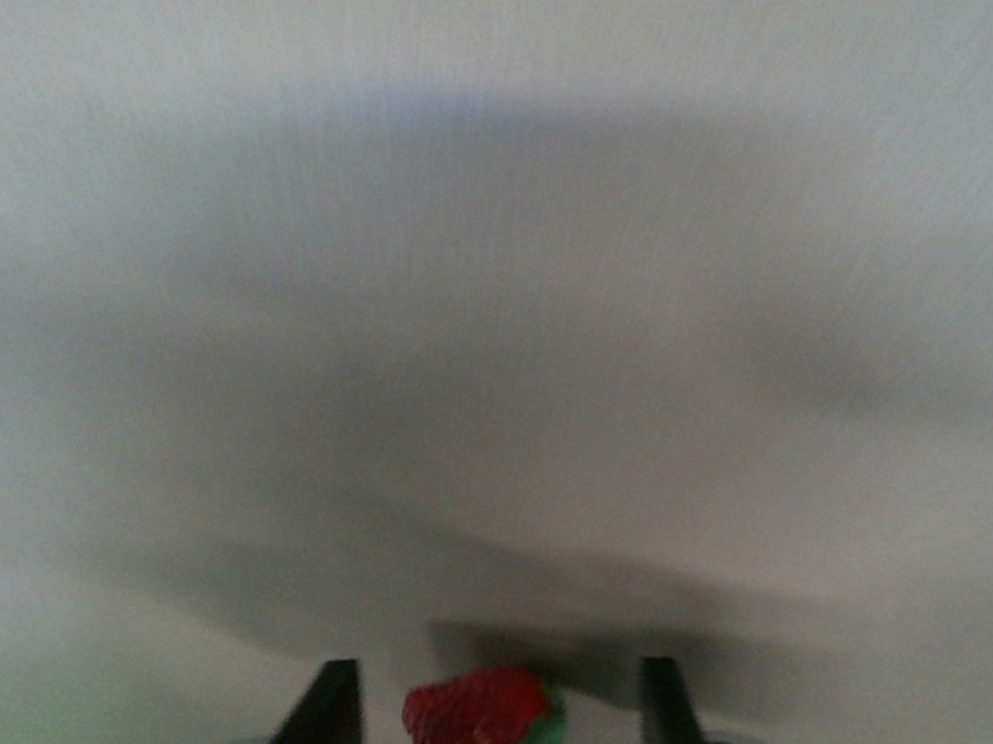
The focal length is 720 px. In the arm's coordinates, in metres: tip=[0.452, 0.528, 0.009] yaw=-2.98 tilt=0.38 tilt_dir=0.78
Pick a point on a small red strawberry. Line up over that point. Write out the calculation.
Small red strawberry: at (488, 730)
Spot straight below the gripper: (500, 688)
Gap right in the picture: about 0.005 m
Gap up in the picture: about 0.006 m (measured in the arm's xy plane; from this camera angle, the point appears below the landing spot)
Picture right, in the arm's axes = (cos(yaw), sin(yaw)) = (cos(-2.98), sin(-2.98)) = (-0.987, -0.161)
Picture up, in the arm's axes = (-sin(yaw), cos(yaw)) = (0.161, -0.987)
Move = gap right * picture right + gap up * picture up = 0.005 * (-0.987, -0.161) + 0.006 * (0.161, -0.987) = (-0.004, -0.007) m
Target = tip + move = (0.452, 0.528) + (-0.004, -0.007) = (0.448, 0.521) m
Length of the move = sqrt((-0.004)^2 + (-0.007)^2) = 0.008 m
Lined up before moving (within 0.02 m)? 0.008 < 0.02, so yes
